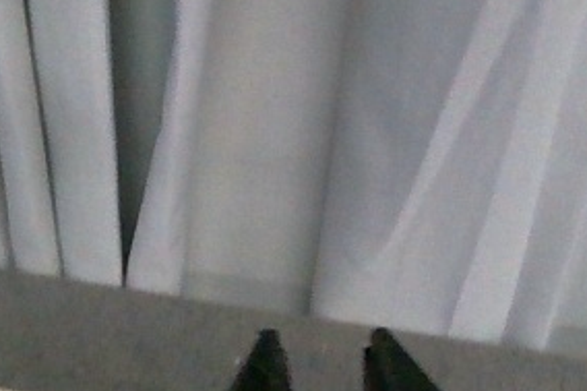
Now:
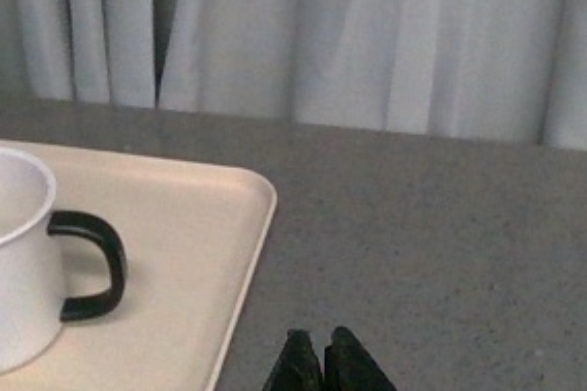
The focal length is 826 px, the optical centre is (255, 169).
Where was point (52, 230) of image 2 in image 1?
out of view
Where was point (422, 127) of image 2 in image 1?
[498, 333]
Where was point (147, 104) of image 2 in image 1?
[111, 279]
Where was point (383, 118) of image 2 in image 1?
[445, 322]
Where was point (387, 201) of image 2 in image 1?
out of view
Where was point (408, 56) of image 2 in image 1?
[490, 256]
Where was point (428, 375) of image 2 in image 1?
out of view
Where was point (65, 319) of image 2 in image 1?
out of view
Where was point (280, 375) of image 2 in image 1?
on the gripper
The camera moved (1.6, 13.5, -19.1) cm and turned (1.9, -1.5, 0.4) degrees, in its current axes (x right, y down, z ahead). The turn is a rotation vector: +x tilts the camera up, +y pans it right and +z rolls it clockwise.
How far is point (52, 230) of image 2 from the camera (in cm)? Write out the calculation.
In image 1: out of view, so can't triangulate
Estimated depth: about 40.2 cm
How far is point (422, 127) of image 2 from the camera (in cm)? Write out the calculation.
In image 1: (498, 333)
Lens distortion: small
With the camera's turn undone = (498, 333) rotated by (-1.9, 1.5, -0.4) degrees = (525, 361)
Disparity in y = 361 - 127 = 234 px
Pixels from centre = 361 - 169 = 192 px
Depth = (focal length * move down - pixels from centre * move ahead) / disparity = (826 * 13.5 - 192 * (-19.1)) / 234 = (11151 - (-3667.2)) / 234 = 14818.2 / 234 = 63.3 cm
